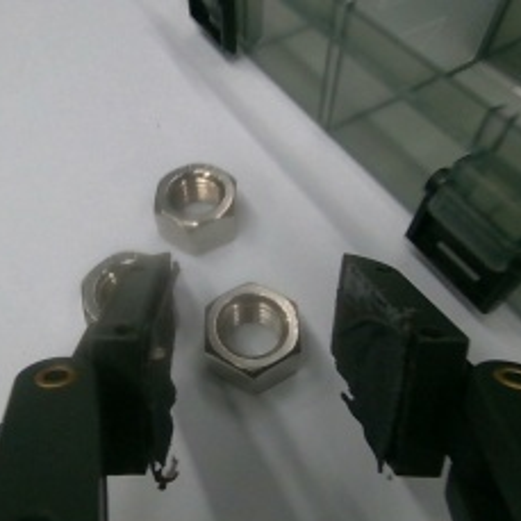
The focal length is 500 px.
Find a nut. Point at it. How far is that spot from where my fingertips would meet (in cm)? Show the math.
Where the fingertips would meet: at (245, 301), depth: about 11.2 cm
Nut: at (251, 315), depth: about 10.8 cm
Ahead = object depth - fingertip depth = 10.8 - 11.2 = -0.4 cm
Right of the fingertips: about 0.1 cm
Down from the fingertips: about 0.3 cm
Total distance = sqrt(ahead^2 + right^2 + down^2) = sqrt((-0.4)^2 + 0.1^2 + 0.3^2) = 0.5 cm
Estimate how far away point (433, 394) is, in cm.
6.7
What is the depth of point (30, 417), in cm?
6.1
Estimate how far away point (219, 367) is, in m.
0.105
